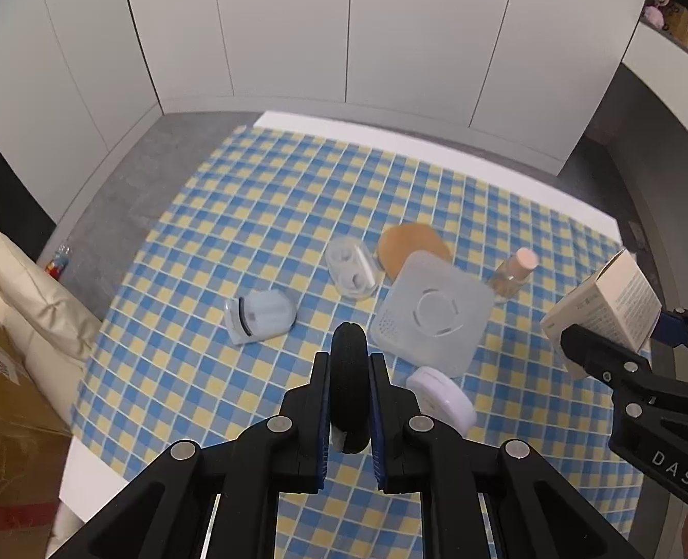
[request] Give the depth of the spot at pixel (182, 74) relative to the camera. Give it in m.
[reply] ~0.999 m
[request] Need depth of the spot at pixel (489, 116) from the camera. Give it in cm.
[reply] ~94.5 cm
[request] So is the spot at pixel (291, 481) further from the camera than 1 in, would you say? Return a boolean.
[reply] true
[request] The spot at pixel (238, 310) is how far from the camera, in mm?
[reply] ~239 mm
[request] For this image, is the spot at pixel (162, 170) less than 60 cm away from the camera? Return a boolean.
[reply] false
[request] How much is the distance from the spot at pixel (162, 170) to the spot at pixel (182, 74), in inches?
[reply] ~18.0 in
